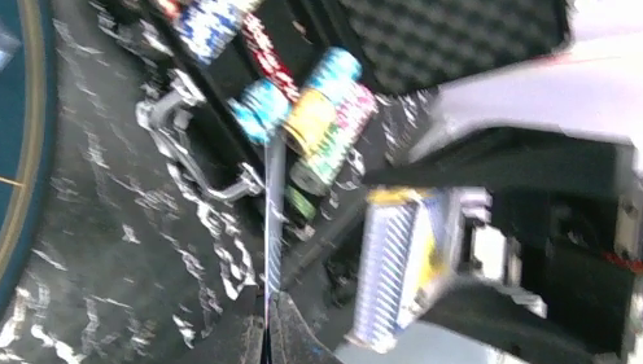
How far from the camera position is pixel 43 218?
0.374 m

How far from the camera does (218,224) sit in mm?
516

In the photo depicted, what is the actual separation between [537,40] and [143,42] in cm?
39.7

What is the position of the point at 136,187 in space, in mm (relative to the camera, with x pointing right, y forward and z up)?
(-149, 443, -4)

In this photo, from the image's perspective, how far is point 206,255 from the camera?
0.504 m

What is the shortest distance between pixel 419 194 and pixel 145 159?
0.273 m

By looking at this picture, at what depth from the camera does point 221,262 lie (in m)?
0.519

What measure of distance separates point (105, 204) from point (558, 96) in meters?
0.651

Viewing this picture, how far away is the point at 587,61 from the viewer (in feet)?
2.551

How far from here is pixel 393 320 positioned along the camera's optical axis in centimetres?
25.6

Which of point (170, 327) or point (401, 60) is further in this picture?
point (401, 60)

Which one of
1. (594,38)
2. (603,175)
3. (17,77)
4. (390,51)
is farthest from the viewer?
(594,38)

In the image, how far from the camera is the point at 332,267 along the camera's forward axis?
0.665 m

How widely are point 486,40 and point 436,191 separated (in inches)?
15.26

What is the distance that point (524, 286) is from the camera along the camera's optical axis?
0.313m

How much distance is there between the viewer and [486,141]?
11.73 inches

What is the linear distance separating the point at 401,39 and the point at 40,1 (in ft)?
1.233

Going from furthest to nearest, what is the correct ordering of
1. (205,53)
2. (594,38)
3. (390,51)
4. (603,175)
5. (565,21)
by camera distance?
(594,38), (390,51), (565,21), (205,53), (603,175)

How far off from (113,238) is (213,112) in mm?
132

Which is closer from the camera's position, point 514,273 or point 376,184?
point 376,184

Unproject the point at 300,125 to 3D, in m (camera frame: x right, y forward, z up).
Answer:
(-0.022, 0.550, 0.054)

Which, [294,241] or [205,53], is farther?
[294,241]

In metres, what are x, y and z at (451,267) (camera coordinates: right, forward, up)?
(0.071, 0.313, -0.048)
